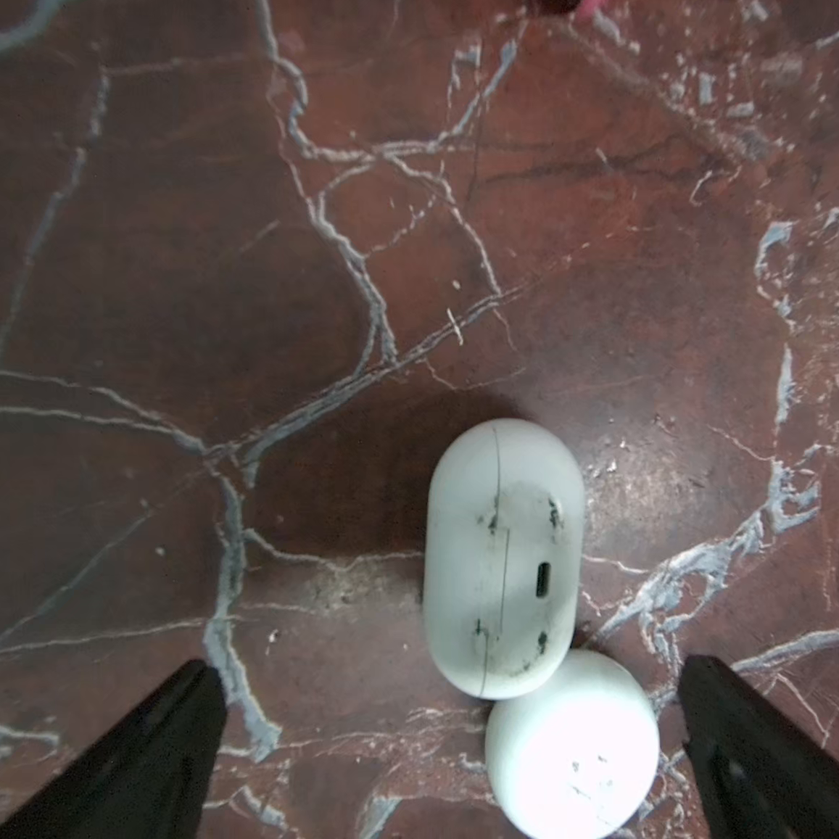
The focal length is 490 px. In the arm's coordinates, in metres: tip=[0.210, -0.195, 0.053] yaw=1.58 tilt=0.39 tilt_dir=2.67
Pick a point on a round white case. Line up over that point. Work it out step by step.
Round white case: at (573, 743)
Where the gripper would land: (432, 612)
Offset right in the picture ≈ 0.037 m
Offset up in the picture ≈ -0.037 m
Picture right, in the arm's axes = (cos(yaw), sin(yaw)) = (cos(1.58), sin(1.58)) = (-0.009, 1.000)
Picture up, in the arm's axes = (-sin(yaw), cos(yaw)) = (-1.000, -0.009)
Move = offset right · picture right + offset up · picture up = 0.037 · (-0.009, 1.000) + (-0.037) · (-1.000, -0.009) = (0.037, 0.037) m
Target = tip + move = (0.210, -0.195) + (0.037, 0.037) = (0.247, -0.158) m
Length of the move = √(0.037² + 0.037²) = 0.052 m
Lined up to begin with (within 0.02 m)? 0.052 ≥ 0.02, so no
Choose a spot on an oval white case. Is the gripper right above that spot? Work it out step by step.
Oval white case: at (499, 557)
Where the gripper would land: (432, 612)
Offset right in the picture ≈ 0.015 m
Offset up in the picture ≈ 0.014 m
Picture right, in the arm's axes = (cos(yaw), sin(yaw)) = (cos(1.58), sin(1.58)) = (-0.009, 1.000)
Picture up, in the arm's axes = (-sin(yaw), cos(yaw)) = (-1.000, -0.009)
Move = offset right · picture right + offset up · picture up = 0.015 · (-0.009, 1.000) + 0.014 · (-1.000, -0.009) = (-0.014, 0.015) m
Target = tip + move = (0.210, -0.195) + (-0.014, 0.015) = (0.196, -0.180) m
Length of the move = √((-0.014)² + 0.015²) = 0.021 m
Lined up (within 0.02 m)? 0.021 ≥ 0.02, so no
